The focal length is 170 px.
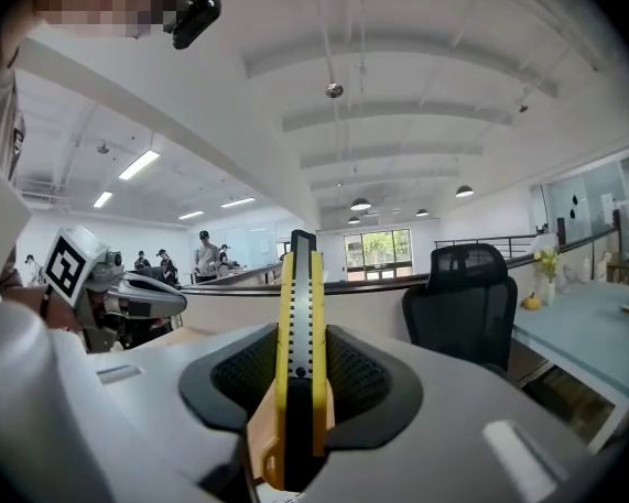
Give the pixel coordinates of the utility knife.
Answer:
[297, 334]

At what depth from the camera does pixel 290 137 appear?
3254 mm

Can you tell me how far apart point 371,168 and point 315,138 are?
89.97 inches

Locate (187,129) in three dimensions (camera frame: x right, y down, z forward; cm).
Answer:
(-92.8, -90.9, 86.5)

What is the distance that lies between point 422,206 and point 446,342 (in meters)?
7.106

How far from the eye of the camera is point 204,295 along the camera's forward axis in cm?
86.0

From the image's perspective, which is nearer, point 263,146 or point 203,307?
point 203,307

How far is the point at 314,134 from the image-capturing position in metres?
3.284

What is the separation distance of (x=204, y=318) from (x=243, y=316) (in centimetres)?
31.4

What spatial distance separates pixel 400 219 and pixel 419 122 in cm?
395.3

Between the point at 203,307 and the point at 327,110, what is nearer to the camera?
the point at 203,307

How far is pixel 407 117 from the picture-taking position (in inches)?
106.10

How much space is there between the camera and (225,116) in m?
1.309

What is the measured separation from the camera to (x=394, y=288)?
685 millimetres

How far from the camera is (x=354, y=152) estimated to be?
160.53 inches

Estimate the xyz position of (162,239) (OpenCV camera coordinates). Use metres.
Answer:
(-5.814, -0.447, 4.968)

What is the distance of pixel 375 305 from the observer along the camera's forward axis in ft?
2.290

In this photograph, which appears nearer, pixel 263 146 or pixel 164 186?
pixel 263 146
